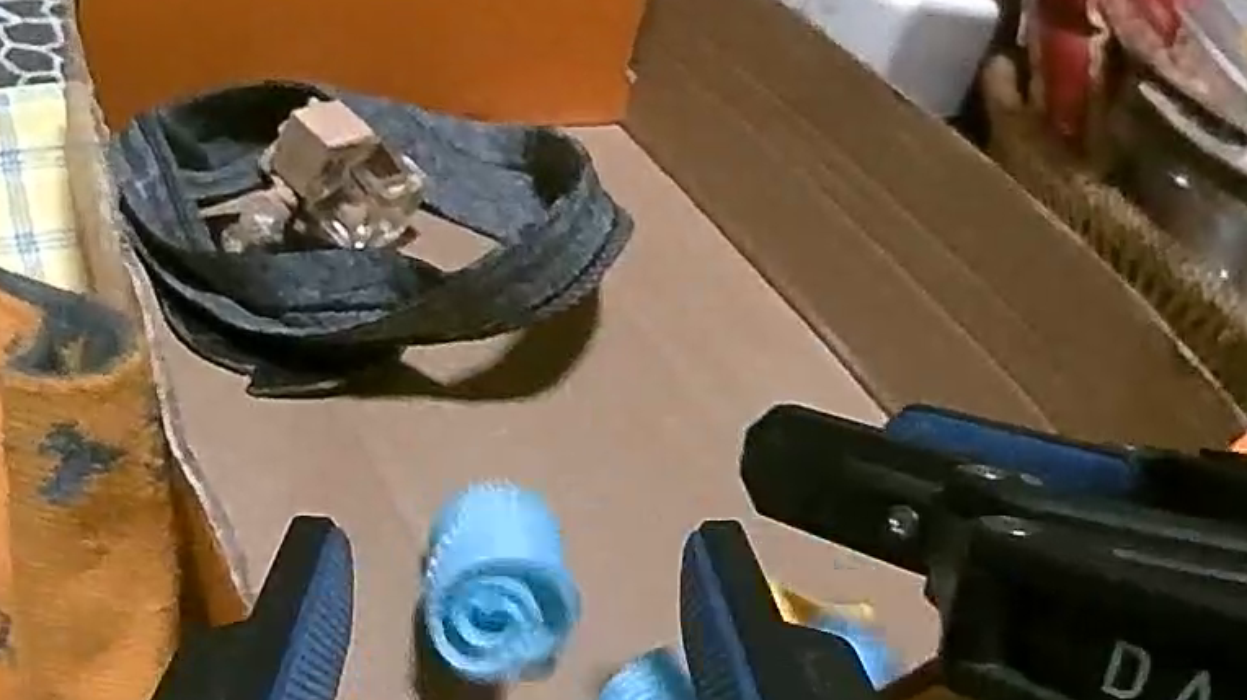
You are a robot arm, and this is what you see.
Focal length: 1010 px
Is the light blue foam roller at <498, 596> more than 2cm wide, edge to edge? yes
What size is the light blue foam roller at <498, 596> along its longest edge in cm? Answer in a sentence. I'd put the light blue foam roller at <498, 596> at 4.6cm.
